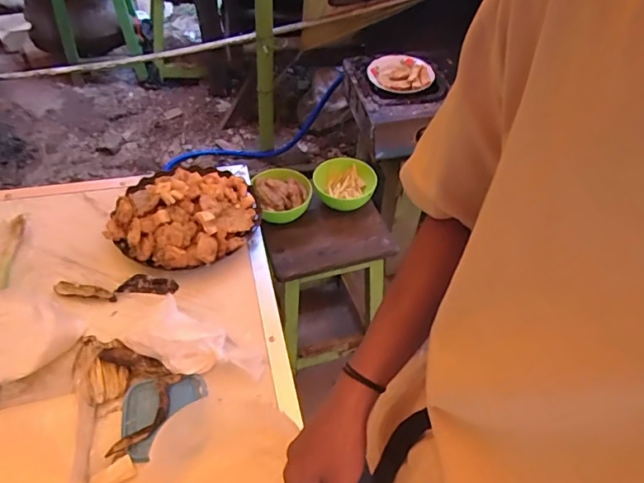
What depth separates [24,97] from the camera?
1.861 meters

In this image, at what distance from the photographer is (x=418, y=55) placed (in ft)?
4.428

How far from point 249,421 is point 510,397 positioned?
38.8cm

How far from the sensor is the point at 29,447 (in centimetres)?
53.3

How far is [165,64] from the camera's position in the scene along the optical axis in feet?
6.719

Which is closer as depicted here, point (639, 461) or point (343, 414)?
point (639, 461)

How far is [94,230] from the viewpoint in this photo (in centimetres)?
78.4

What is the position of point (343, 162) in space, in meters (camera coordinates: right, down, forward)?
(0.054, -0.196, 1.226)

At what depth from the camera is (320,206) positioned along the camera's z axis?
1.190m

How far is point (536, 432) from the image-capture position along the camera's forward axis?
0.283 meters

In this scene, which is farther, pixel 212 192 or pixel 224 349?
pixel 212 192

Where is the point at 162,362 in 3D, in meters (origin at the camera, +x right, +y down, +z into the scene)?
(-0.199, 0.151, 0.624)

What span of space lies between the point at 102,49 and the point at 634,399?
2214 millimetres

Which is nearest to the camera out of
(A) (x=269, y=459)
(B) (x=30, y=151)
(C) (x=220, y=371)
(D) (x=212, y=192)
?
(A) (x=269, y=459)

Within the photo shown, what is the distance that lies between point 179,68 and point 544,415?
6.983ft

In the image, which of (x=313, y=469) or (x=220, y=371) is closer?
(x=313, y=469)

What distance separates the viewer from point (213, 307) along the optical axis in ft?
2.344

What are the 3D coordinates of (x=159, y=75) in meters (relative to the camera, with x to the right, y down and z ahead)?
(-0.689, -0.705, 2.101)

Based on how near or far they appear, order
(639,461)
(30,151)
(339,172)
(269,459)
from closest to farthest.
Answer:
(639,461)
(269,459)
(339,172)
(30,151)

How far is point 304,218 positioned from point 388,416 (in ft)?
2.407

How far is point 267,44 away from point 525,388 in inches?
60.16

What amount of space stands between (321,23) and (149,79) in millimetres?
885

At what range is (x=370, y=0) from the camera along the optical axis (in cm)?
153.4
